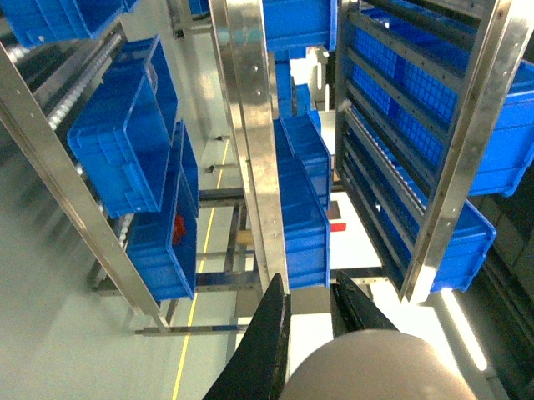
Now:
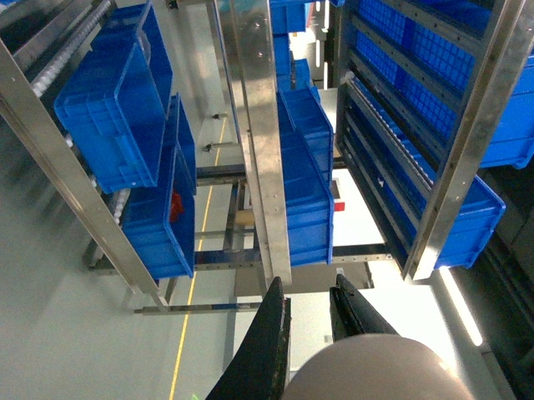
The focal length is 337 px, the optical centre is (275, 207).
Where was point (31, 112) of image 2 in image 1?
[46, 143]
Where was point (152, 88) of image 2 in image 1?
[158, 117]
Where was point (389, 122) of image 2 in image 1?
[384, 149]
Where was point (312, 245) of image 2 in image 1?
[310, 268]
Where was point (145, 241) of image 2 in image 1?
[148, 263]
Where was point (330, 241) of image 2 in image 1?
[328, 264]
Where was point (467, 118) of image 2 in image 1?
[454, 150]
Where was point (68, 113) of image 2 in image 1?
[80, 144]
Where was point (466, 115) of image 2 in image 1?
[453, 147]
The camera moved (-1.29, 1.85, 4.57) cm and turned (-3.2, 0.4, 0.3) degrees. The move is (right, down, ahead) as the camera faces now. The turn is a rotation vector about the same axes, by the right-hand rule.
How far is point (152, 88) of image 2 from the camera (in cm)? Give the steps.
Same point in image 1: (158, 117)
Lens distortion: small
Without the rotation = (158, 117) rotated by (3.2, -0.4, -0.3) degrees = (153, 97)
Disparity in y = 97 − 88 = 9 px, too small to triangulate
Depth by eye ≈ 128.9 cm
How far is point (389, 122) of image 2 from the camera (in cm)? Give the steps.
Same point in image 1: (384, 149)
Lens distortion: small
Without the rotation = (384, 149) rotated by (3.2, -0.4, -0.3) degrees = (382, 129)
Disparity in x = 382 − 389 = -7 px, too small to triangulate
Depth by eye ≈ 143.0 cm
